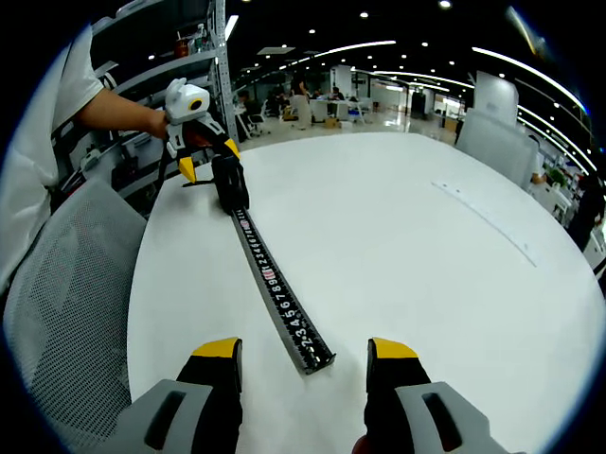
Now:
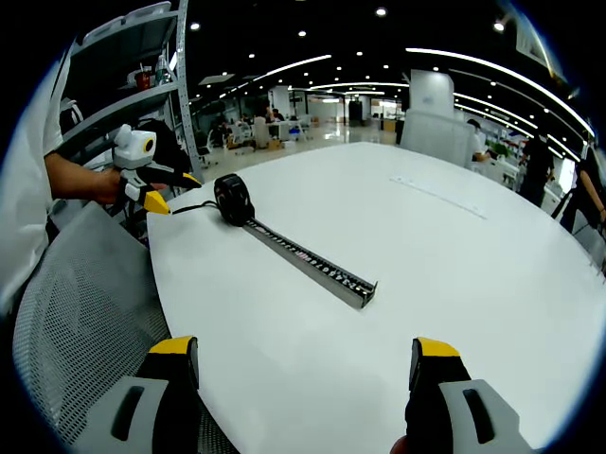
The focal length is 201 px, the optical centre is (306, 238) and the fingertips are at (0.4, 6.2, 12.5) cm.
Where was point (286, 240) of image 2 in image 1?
[263, 247]
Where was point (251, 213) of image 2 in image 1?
[244, 201]
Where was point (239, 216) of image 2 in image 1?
[228, 202]
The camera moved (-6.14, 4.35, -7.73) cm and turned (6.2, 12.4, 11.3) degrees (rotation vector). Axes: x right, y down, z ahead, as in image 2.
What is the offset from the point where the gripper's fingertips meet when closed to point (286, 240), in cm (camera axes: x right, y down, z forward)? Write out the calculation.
In image 1: (263, 247)
Lens distortion: small
Without the rotation = (263, 247) rotated by (-6.2, -12.4, -11.3) degrees = (219, 284)
Disparity in x = 219 - 286 = -67 px
Pixels from centre = 219 - 306 = -87 px
Depth = (focal length · move right - pixels from centre · move ahead) / disparity = (201 · (-6.14) - (-87) · (-7.73)) / (-67) = (-1234.14 - 672.51) / (-67) = -1906.65 / (-67) = 28.5 cm
Right of the camera = (x - centre x) · depth / focal length = (286 - 306) · 28.5 / 201 = -2.8 cm
Down from the camera = (y - centre y) · depth / focal length = (240 - 238) · 28.5 / 201 = 0.3 cm
From the fingertips = (right, down, depth) - fingertips = (-2.8, 0.3, 28.5) - (0.4, 6.2, 12.5) = (-3.2, -5.9, 16.0) cm
Between the fingers? no
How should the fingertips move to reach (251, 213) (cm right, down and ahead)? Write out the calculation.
In image 1: (244, 201)
Lens distortion: small
Without the rotation = (244, 201) rotated by (-6.2, -12.4, -11.3) degrees = (189, 239)
Disparity in x = 189 - 251 = -62 px
Pixels from centre = 189 - 306 = -117 px
Depth = (focal length · move right - pixels from centre · move ahead) / disparity = (201 · (-6.14) - (-117) · (-7.73)) / (-62) = (-1234.14 - 904.41) / (-62) = -2138.55 / (-62) = 34.5 cm
Right of the camera ≈ -9.6 cm
Down from the camera ≈ -4.5 cm
From the fingertips = (right, down, depth) - fingertips = (-9.6, -4.5, 34.5) - (0.4, 6.2, 12.5) = (-10.0, -10.7, 22.0) cm
Between the fingers? no
